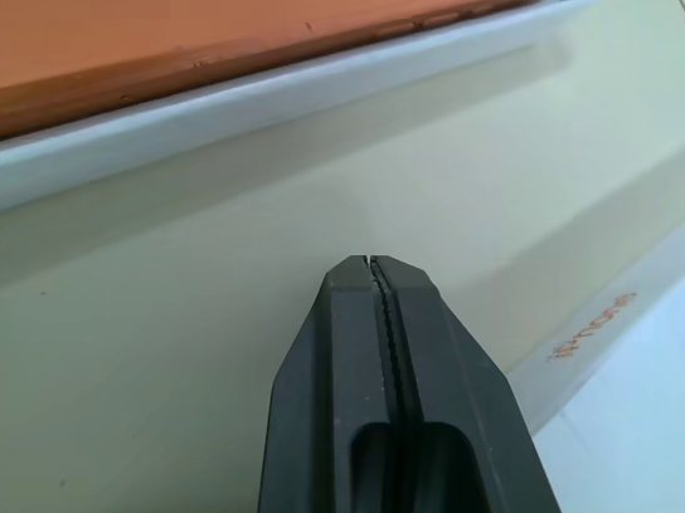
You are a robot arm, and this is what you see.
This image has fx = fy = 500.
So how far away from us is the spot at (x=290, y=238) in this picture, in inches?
Estimated at 4.1 in.

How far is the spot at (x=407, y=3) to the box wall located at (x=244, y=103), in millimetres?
Looks like 43 mm.

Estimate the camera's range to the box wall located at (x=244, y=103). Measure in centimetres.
Close to 9.2 cm.

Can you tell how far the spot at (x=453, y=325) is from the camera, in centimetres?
The camera is 7.2 cm from the spot at (x=453, y=325).

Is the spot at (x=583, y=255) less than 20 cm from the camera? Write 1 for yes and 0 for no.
1

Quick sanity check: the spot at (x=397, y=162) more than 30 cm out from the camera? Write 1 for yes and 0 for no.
0

